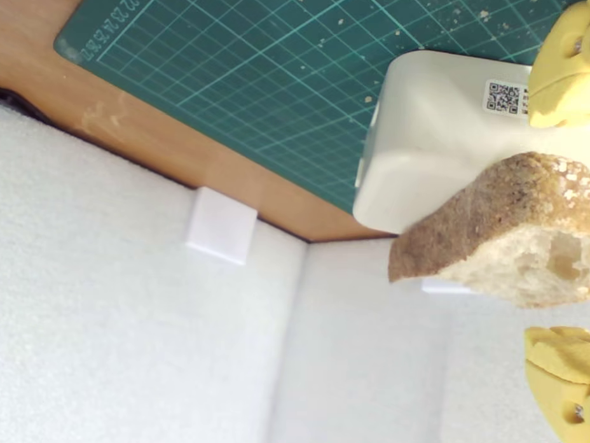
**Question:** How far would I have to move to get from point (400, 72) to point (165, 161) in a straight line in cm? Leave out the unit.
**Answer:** 30

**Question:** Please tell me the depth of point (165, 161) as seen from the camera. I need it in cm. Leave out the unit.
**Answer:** 48

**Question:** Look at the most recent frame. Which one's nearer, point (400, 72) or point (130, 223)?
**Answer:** point (400, 72)

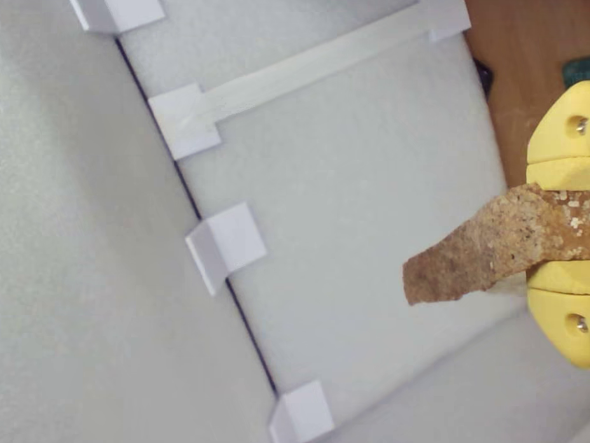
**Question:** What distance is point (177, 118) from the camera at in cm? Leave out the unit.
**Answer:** 58

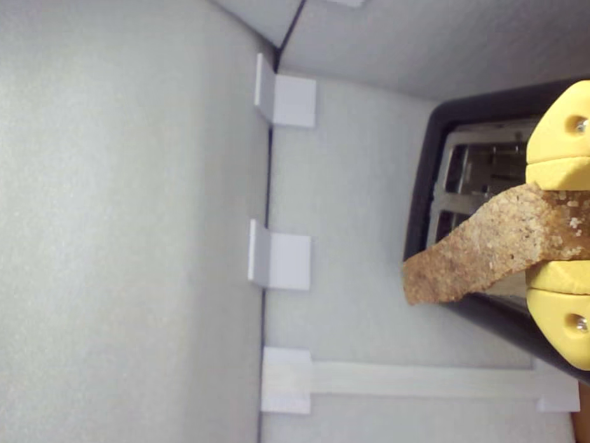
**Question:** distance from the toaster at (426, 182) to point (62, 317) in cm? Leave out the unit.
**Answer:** 43

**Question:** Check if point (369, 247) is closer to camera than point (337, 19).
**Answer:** No

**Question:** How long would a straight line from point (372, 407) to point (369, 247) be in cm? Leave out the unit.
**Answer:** 21

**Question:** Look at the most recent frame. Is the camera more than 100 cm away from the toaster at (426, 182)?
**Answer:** No

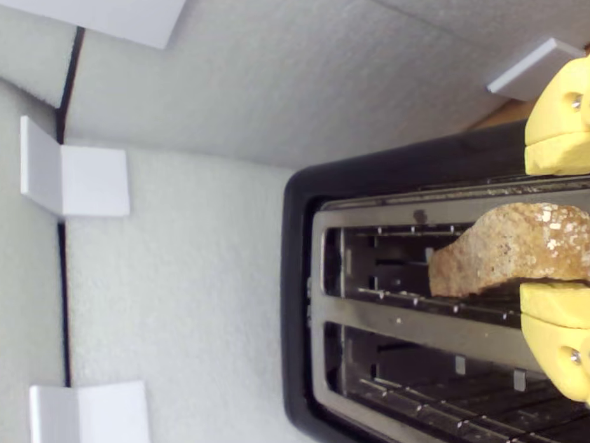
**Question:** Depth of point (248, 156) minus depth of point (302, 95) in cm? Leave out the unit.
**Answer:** 9

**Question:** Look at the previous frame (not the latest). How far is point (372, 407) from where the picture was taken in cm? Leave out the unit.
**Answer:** 63

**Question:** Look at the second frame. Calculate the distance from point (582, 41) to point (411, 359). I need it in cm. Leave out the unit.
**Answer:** 47

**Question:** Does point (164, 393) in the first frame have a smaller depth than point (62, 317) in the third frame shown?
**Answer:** No

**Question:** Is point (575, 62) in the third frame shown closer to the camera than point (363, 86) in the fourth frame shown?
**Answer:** No

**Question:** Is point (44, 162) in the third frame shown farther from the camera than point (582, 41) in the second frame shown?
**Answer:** No

